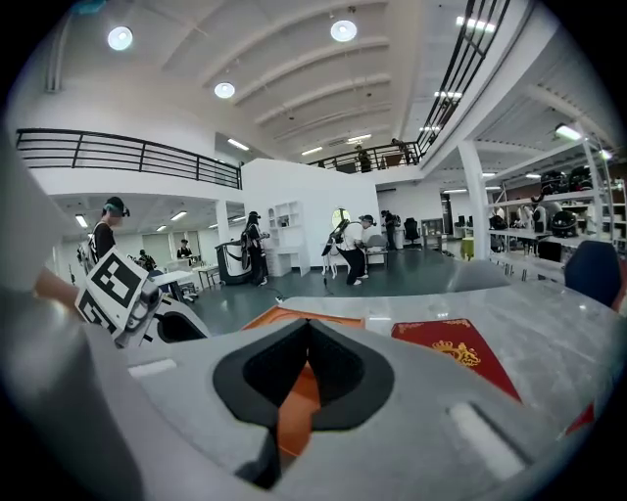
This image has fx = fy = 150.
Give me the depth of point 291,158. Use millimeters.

5985 mm

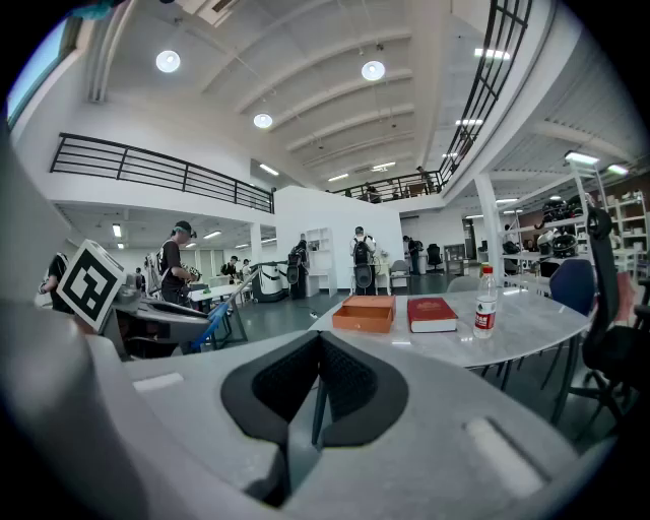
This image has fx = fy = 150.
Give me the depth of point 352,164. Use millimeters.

6143 mm

